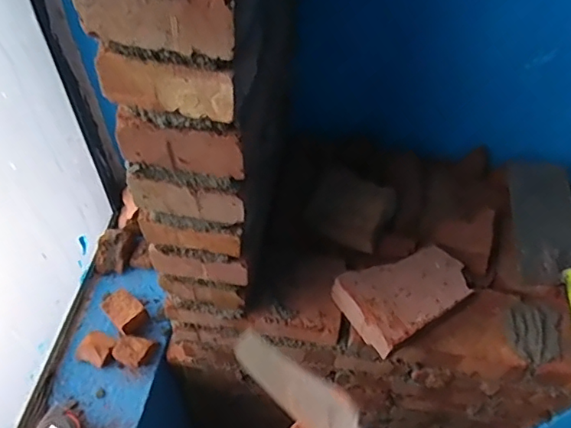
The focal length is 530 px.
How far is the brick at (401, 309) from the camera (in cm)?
66.9
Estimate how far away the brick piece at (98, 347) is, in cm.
82.0
